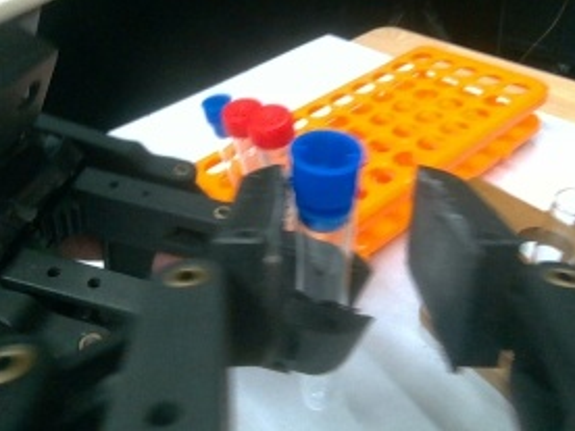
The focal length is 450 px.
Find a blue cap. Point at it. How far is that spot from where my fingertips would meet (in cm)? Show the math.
Where the fingertips would meet: at (339, 206), depth ≈ 11.2 cm
Blue cap: at (328, 150), depth ≈ 9.9 cm
Ahead = object depth − fingertip depth = 9.9 − 11.2 = -1.3 cm
Right of the fingertips ≈ -0.3 cm
Down from the fingertips ≈ -1.3 cm
Total distance = √(ahead² + right² + down²) = √((-1.3)² + (-0.3)² + (-1.3)²) = 1.9 cm
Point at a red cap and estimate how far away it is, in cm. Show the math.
Location: (271, 125)
Opposite edges: (251, 127), (292, 127)
Size in pixels = 292 − 251 = 41 px
Actual size ≈ 1.8 cm
Depth = focal length × actual size / size in pixels = 450 × 1.8 / 41 = 19.8 cm
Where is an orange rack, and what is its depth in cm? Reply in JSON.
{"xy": [438, 111], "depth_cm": 31.8}
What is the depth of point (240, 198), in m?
0.09
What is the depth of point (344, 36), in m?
1.50
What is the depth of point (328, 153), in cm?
9.9
